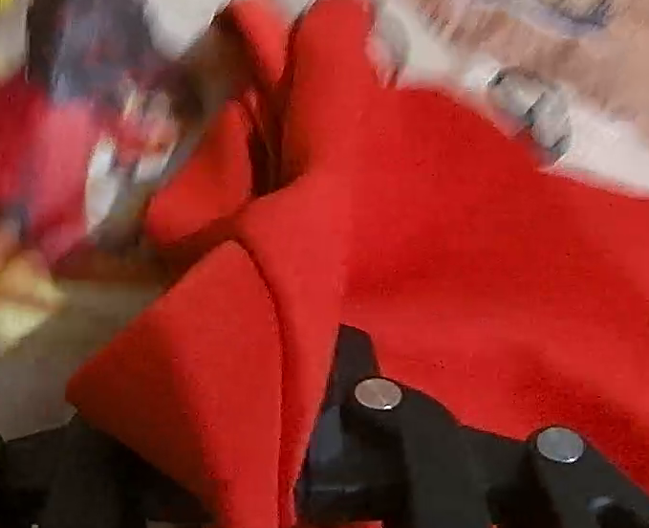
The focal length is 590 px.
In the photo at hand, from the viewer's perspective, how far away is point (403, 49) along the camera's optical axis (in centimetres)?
30.4

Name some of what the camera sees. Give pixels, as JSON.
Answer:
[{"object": "red garment", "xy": [456, 260]}]

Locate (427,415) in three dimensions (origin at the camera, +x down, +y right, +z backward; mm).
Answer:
(23, 15, -84)

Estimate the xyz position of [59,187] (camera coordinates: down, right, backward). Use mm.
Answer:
(-21, -83, -169)

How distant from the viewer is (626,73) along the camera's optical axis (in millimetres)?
355

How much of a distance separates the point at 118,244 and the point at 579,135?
10.94 inches

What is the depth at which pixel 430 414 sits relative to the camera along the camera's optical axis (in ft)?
0.28

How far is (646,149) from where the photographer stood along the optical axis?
1.111 ft

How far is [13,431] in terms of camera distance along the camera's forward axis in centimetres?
12.7

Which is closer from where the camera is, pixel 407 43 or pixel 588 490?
pixel 588 490

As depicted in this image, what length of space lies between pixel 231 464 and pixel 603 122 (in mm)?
342

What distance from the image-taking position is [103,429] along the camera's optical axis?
0.261 feet

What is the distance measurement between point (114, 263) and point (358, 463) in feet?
0.37

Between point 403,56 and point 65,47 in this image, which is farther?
point 403,56

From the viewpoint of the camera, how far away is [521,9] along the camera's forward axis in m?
0.34

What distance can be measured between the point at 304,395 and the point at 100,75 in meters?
0.15

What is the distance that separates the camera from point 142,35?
194 mm

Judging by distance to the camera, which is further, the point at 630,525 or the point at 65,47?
the point at 65,47
